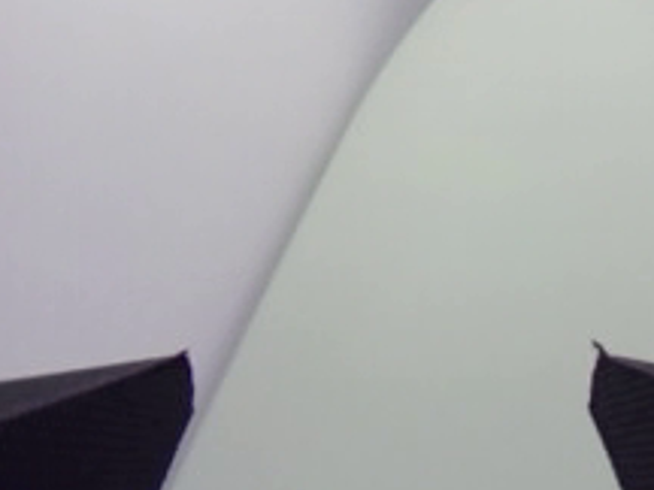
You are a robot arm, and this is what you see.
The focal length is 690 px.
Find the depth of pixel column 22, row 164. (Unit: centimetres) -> 61.8 centimetres.
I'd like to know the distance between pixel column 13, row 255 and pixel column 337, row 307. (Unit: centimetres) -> 31.0 centimetres.
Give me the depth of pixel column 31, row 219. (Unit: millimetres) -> 620 millimetres.
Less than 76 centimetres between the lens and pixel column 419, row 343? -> Yes.
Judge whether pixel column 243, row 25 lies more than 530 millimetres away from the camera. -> Yes.
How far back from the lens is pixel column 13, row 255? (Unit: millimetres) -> 606 millimetres.
